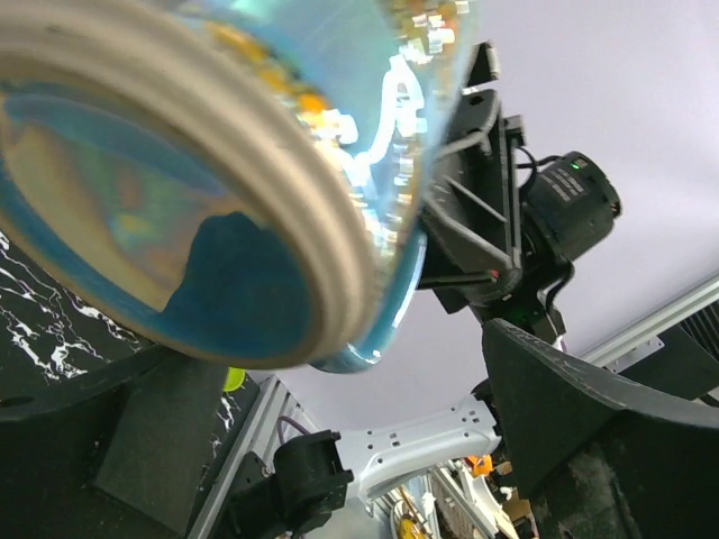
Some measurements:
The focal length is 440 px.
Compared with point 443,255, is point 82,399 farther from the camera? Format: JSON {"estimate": false}
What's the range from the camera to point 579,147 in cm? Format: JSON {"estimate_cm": 70}
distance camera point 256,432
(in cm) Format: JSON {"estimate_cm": 65}
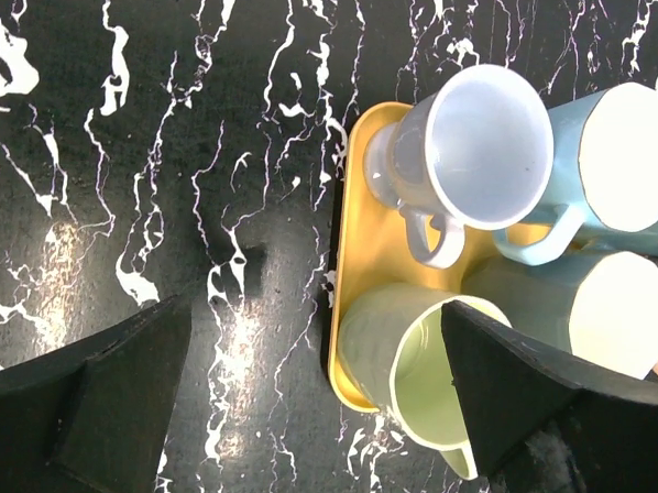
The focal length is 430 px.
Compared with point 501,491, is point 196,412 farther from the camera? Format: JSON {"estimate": true}
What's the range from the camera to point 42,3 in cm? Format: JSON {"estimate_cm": 24}
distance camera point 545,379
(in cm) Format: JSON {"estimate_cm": 8}
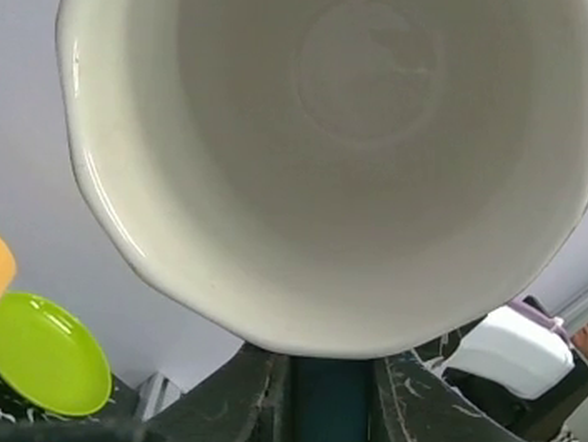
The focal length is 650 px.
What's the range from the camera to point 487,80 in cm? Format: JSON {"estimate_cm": 11}
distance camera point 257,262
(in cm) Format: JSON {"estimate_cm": 12}
